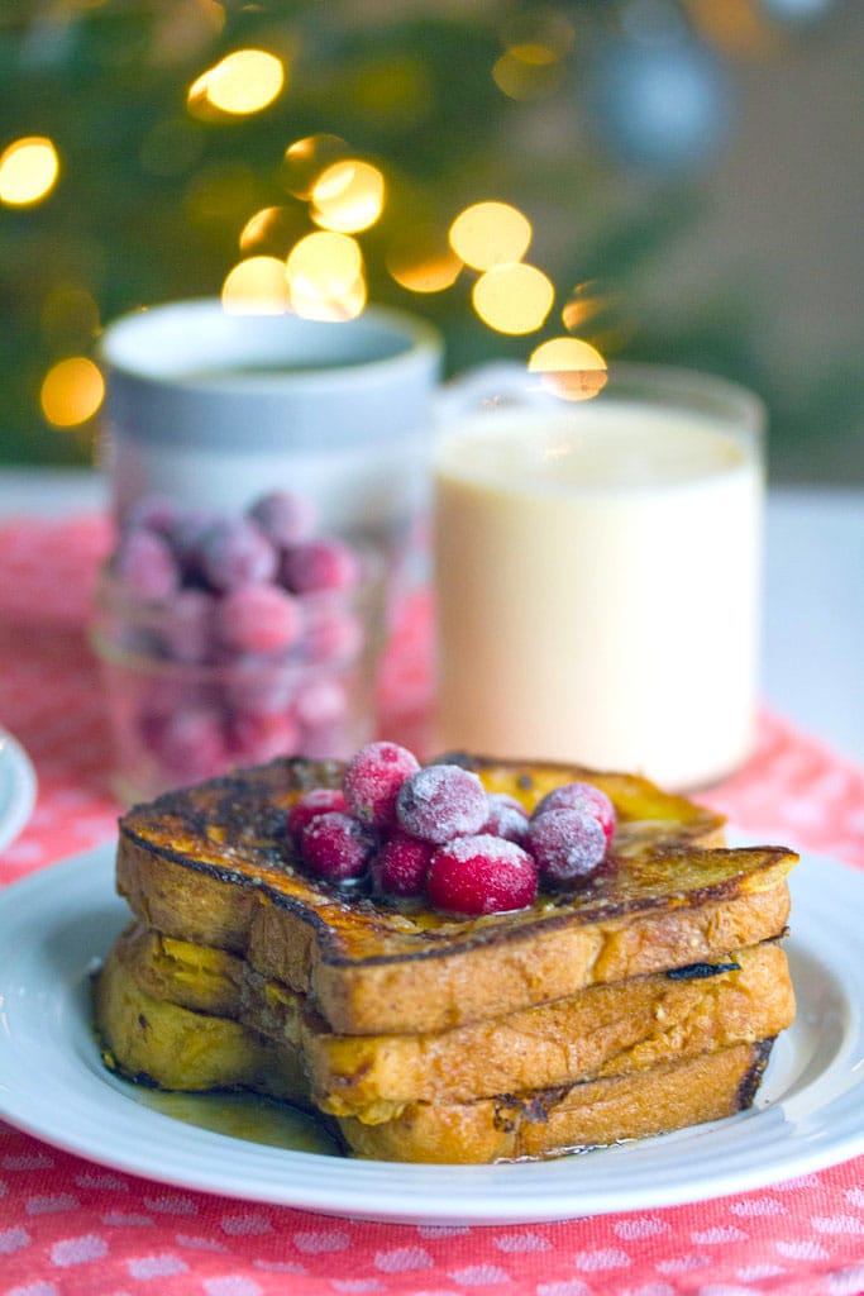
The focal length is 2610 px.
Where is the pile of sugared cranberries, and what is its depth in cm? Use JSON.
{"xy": [448, 833], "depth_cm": 48.4}
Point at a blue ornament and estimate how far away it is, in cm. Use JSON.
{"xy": [659, 103], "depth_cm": 102.5}
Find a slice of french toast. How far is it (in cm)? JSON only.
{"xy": [456, 1051], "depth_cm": 46.4}
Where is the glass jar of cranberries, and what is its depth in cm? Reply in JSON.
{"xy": [233, 641], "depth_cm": 66.1}
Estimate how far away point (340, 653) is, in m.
0.673
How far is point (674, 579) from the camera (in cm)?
67.0
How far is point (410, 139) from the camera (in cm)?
95.5
